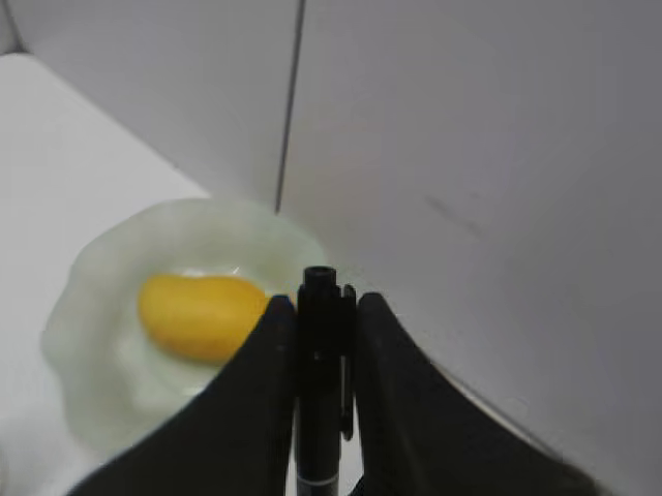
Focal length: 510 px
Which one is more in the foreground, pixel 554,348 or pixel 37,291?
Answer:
pixel 554,348
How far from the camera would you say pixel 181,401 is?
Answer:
39.9 cm
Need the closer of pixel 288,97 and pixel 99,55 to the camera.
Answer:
pixel 288,97
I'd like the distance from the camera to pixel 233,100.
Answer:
41.1 cm
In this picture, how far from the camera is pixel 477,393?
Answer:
43.9 cm
